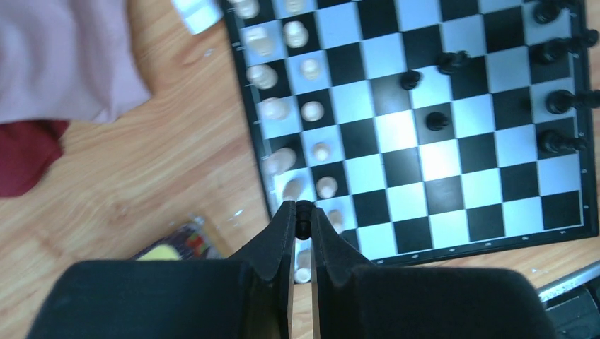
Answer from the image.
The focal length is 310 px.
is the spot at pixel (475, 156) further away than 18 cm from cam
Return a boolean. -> True
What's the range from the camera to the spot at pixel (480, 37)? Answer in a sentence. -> Relative to the camera, the spot at pixel (480, 37) sits at a depth of 24.3 cm.
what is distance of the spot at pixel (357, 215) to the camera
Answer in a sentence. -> The spot at pixel (357, 215) lies at roughly 27.5 cm from the camera.
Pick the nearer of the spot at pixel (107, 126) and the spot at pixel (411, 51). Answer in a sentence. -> Measured from the camera, the closer of the spot at pixel (107, 126) and the spot at pixel (411, 51) is the spot at pixel (411, 51).
